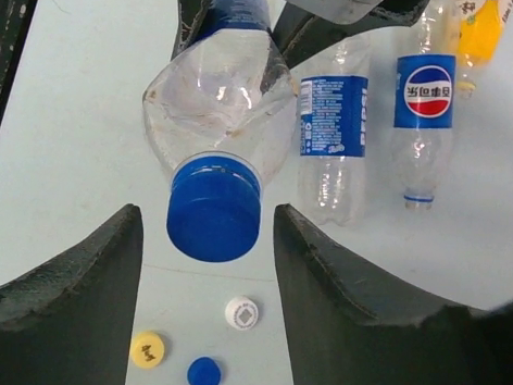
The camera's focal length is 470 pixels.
In the photo, the yellow cap @ (x=147, y=347) appears, relative to the blue-labelled bottle @ (x=334, y=127), more to the left.
In the photo, the blue-labelled bottle @ (x=334, y=127) appears, relative to the Pepsi bottle @ (x=427, y=112), more to the left.
If the robot picked up the blue cap @ (x=213, y=210), it would carry it to the blue-labelled bottle @ (x=334, y=127) by moving it to the right in the frame.
Along the image's vertical axis, the blue cap @ (x=213, y=210) is displaced from the yellow cap @ (x=147, y=347) in this direction: up.
